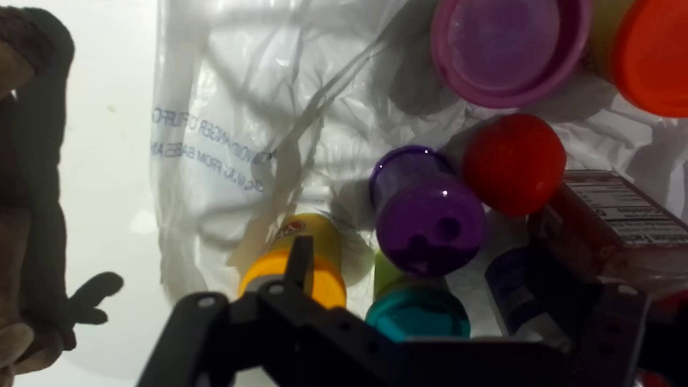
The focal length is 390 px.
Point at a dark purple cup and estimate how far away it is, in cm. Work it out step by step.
Position in the image: (428, 208)
Edges: (380, 249), (458, 180)
Apparent size = √((458 − 380)² + (249 − 180)²) = 104 px
True size ≈ 4.2 cm
Depth = focal length × true size / apparent size = 390 × 4.2 / 104 = 15.8 cm
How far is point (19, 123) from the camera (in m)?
0.207
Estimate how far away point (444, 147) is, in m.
0.196
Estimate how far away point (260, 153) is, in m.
0.153
